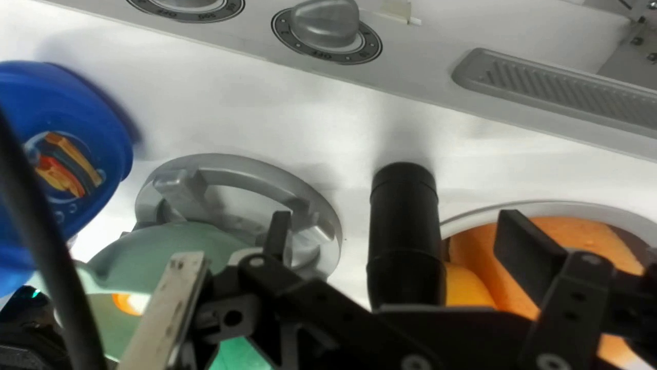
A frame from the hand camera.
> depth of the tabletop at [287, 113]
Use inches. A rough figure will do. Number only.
7
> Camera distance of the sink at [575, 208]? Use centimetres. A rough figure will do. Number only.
19
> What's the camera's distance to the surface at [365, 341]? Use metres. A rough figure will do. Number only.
0.07
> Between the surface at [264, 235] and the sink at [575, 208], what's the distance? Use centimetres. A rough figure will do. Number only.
16
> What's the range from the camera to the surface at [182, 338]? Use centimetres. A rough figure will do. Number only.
8
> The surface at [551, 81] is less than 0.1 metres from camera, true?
no
